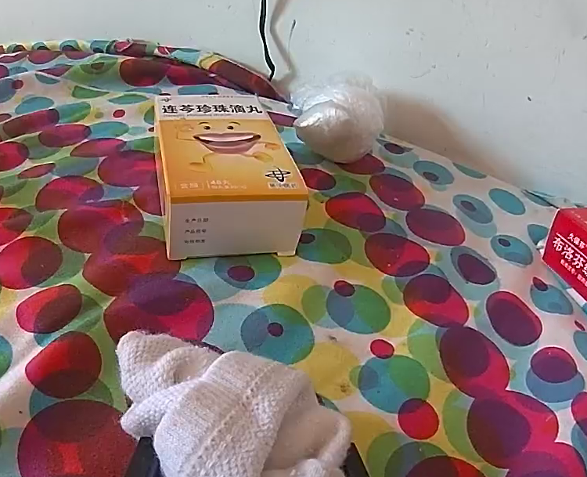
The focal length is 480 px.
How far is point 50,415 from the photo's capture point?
11.7 cm

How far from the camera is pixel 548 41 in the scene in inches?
10.56

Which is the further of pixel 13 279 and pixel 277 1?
pixel 277 1

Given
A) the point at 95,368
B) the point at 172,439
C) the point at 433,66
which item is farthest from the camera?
the point at 433,66

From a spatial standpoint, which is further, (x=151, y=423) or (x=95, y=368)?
(x=95, y=368)

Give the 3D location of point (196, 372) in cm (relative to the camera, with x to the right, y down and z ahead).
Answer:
(-2.3, 3.2, 11.0)

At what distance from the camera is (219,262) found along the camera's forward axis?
0.607ft

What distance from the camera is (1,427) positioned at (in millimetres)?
110

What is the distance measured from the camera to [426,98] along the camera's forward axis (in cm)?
32.7

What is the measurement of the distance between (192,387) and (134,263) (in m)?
0.089

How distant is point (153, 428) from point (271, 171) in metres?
0.115

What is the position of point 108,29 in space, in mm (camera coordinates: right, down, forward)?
(-157, -195, 382)

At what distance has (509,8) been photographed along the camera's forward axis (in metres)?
0.268

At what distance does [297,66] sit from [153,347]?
0.288 meters

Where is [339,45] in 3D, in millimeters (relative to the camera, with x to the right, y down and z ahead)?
(35, -142, 330)

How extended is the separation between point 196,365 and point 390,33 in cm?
28.2

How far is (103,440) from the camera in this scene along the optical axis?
0.115m

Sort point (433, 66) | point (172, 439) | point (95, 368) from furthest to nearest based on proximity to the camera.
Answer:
point (433, 66)
point (95, 368)
point (172, 439)

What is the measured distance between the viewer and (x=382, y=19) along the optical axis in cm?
30.8

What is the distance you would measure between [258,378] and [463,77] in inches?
11.05

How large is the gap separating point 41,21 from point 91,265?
0.370 meters

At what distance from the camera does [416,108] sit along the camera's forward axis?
334 millimetres
